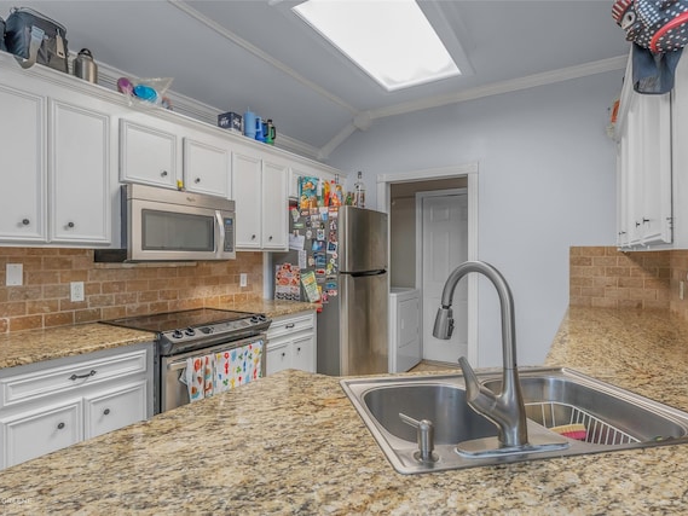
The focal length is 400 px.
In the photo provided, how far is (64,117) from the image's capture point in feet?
6.23

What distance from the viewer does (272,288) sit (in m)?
3.61

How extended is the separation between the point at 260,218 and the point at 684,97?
8.26ft

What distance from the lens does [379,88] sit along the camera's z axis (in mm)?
3420

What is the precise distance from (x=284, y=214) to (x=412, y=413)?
7.99 ft

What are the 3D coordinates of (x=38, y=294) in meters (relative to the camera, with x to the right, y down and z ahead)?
(-1.59, 0.19, 2.03)

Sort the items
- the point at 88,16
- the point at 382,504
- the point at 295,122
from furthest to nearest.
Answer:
the point at 295,122
the point at 88,16
the point at 382,504

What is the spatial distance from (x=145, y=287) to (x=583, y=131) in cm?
339

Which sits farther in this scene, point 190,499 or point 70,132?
point 70,132

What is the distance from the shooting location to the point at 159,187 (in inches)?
91.3

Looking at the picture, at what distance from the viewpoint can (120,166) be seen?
216 centimetres

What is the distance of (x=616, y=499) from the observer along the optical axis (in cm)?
62

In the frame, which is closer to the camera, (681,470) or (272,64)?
(681,470)

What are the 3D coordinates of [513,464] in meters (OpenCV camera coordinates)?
(0.30, 0.37, 0.73)

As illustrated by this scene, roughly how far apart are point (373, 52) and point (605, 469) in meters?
2.75

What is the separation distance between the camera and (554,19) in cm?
253

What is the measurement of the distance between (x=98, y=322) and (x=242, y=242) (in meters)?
1.06

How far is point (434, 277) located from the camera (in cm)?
477

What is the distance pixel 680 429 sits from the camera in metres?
0.90

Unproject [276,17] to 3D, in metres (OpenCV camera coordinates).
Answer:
(-0.41, -1.44, 2.38)

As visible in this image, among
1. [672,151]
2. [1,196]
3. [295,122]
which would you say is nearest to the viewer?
[672,151]

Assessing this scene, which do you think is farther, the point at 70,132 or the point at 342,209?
the point at 342,209

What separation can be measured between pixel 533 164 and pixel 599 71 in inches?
30.6
